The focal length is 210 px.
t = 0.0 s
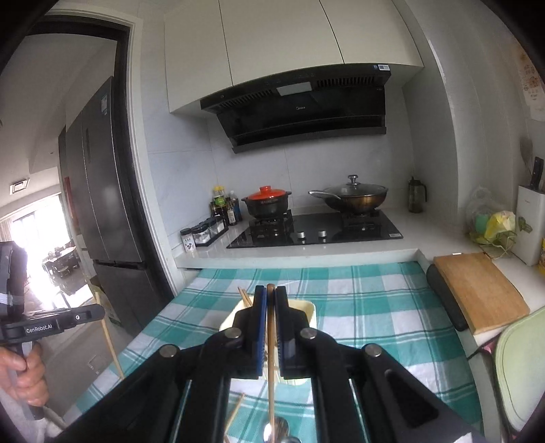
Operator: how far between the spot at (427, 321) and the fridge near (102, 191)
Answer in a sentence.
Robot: distance from the spot at (427, 321) to the fridge near (102, 191) is roughly 148.6 centimeters
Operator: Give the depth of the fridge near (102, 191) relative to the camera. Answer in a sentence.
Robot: The fridge near (102, 191) appears at a camera distance of 87.8 centimeters.
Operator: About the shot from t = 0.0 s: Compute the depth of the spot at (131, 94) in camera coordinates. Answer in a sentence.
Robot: The spot at (131, 94) appears at a camera distance of 61.4 centimeters.
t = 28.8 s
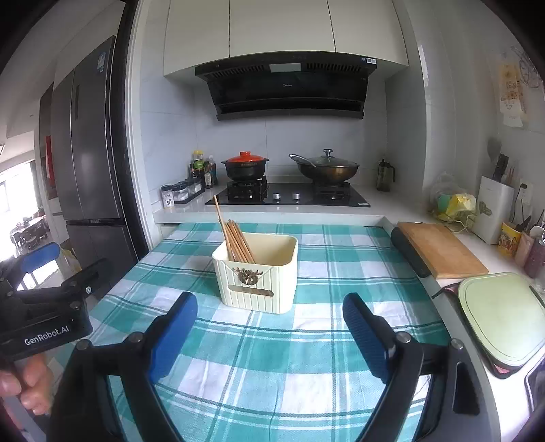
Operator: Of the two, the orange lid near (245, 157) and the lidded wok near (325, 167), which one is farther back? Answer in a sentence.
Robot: For the orange lid near (245, 157) versus the lidded wok near (325, 167), the deeper object is the orange lid.
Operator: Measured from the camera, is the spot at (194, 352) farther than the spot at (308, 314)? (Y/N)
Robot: N
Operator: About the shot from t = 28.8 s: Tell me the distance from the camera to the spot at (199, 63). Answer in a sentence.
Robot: The image puts the spot at (199, 63) at a depth of 73.7 centimeters.
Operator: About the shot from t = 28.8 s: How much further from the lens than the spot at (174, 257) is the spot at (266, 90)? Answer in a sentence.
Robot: Subtracting the depth of the spot at (174, 257) from that of the spot at (266, 90) gives 30.7 centimeters.
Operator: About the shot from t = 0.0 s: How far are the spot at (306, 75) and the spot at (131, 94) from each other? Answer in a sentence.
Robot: The distance separating the spot at (306, 75) and the spot at (131, 94) is roughly 77.3 centimeters.
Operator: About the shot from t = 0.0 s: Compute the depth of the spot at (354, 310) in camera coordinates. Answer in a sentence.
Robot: The image puts the spot at (354, 310) at a depth of 50.0 centimeters.
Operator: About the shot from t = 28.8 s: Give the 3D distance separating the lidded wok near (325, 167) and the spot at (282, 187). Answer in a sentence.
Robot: The distance from the lidded wok near (325, 167) to the spot at (282, 187) is 35.3 centimeters.
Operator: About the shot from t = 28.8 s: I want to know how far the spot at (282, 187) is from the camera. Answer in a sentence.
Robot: The distance from the camera to the spot at (282, 187) is 117.7 centimeters.
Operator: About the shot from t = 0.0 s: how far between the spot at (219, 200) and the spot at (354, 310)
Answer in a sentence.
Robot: The distance separating the spot at (219, 200) and the spot at (354, 310) is roughly 99.9 centimeters.
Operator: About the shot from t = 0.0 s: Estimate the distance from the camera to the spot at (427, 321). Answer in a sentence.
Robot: The estimated depth of the spot at (427, 321) from the camera is 37.1 centimeters.
